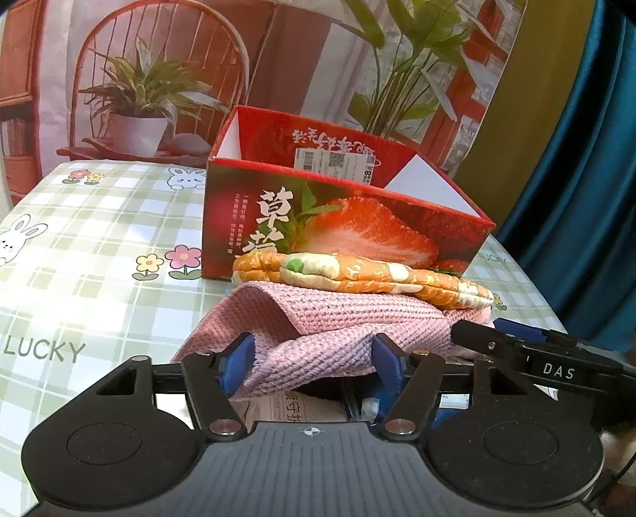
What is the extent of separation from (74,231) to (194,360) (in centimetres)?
31.6

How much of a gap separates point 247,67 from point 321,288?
478 millimetres

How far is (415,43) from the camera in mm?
436

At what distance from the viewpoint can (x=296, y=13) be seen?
377 millimetres

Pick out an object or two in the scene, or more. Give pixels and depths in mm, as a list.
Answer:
- folded orange patterned cloth (370, 279): 172 mm

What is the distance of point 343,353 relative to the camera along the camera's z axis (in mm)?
131

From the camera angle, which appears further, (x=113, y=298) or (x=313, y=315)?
(x=113, y=298)

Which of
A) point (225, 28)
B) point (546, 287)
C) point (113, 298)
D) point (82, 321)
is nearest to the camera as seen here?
point (82, 321)

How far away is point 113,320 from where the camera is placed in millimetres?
217

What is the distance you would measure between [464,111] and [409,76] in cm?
15.3

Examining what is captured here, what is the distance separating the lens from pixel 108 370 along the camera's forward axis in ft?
0.60

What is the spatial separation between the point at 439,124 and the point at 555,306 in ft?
1.54

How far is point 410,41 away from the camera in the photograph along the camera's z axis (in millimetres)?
432

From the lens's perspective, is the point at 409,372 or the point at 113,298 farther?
the point at 113,298

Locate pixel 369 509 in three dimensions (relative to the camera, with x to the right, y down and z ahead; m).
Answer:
(0.010, 0.040, 0.037)

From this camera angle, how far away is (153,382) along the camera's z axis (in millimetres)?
79

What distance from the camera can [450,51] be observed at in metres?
0.44

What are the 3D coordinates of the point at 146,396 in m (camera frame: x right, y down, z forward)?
(-0.046, 0.035, 0.067)
